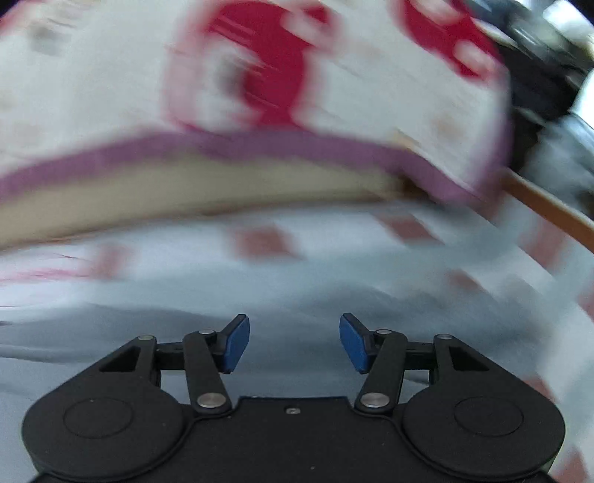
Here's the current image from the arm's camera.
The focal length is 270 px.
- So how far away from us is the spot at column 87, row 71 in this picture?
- 0.213 m or so.
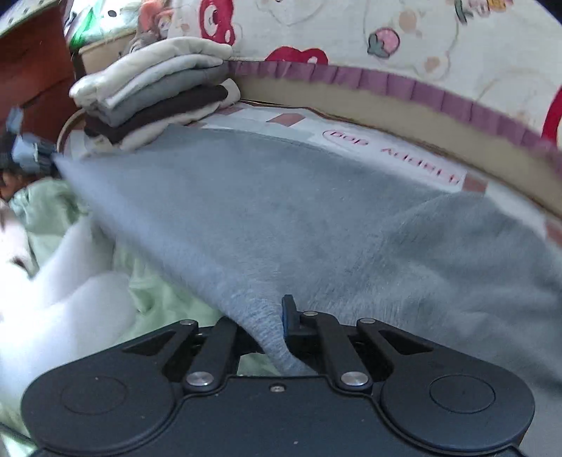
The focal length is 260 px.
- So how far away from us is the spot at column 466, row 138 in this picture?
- 0.372 m or so.
